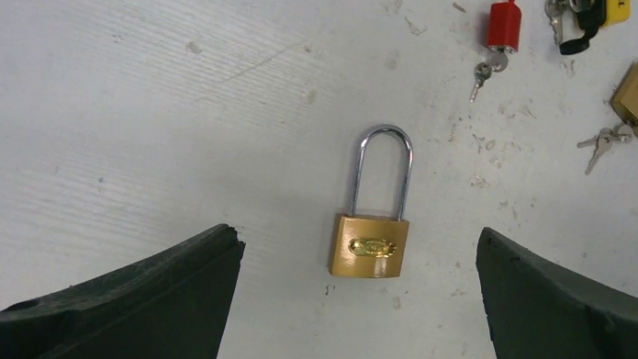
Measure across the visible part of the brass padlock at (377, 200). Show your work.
Physical size: about 11.6 cm
Edges: (363, 277), (391, 125)
Size in pixels = sqrt((391 - 363)^2 + (277 - 125)^2) = 155 px
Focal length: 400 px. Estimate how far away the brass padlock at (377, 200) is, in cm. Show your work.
Distance from the camera = focal length * physical size / size in pixels = 400 * 11.6 / 155 = 29.9 cm
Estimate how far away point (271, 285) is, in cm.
29.0
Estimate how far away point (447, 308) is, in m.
0.35
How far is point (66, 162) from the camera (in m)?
0.23
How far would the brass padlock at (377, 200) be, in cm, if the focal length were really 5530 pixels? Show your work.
Distance from the camera = focal length * physical size / size in pixels = 5530 * 11.6 / 155 = 413.9 cm
